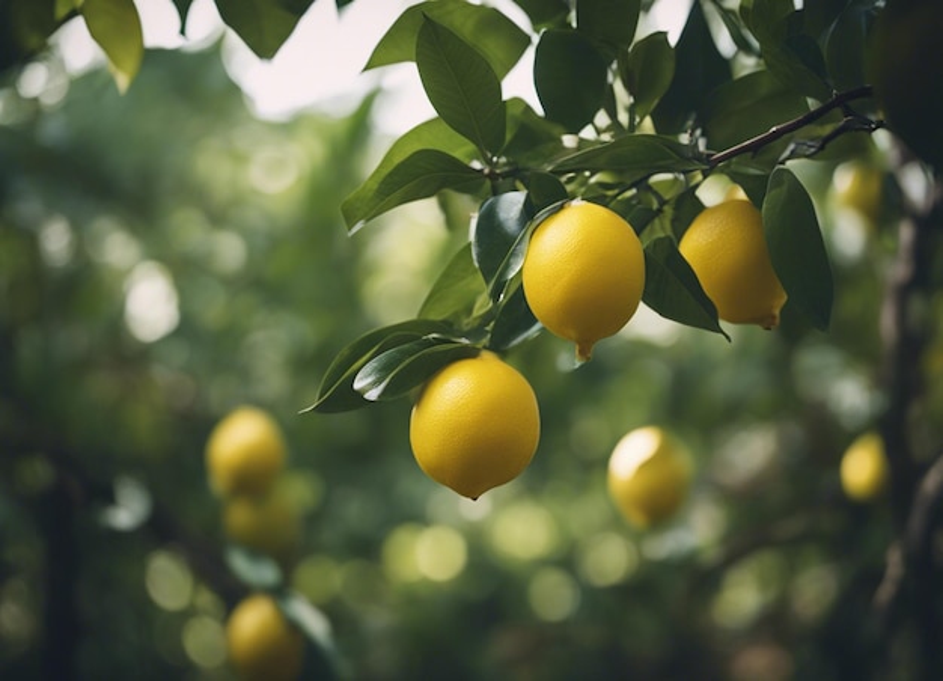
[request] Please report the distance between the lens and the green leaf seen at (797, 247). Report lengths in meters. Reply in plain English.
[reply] From the viewpoint of this photo, the green leaf seen at (797, 247) is 0.606 metres away.
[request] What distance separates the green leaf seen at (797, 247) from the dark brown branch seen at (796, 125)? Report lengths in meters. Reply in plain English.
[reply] distance from the green leaf seen at (797, 247) to the dark brown branch seen at (796, 125) is roughly 0.064 metres
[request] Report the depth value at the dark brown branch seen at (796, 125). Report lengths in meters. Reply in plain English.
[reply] The camera depth at the dark brown branch seen at (796, 125) is 0.594 metres.
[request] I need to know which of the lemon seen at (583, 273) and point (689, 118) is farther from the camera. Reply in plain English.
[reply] Of the lemon seen at (583, 273) and point (689, 118), the one farther from the camera is point (689, 118).
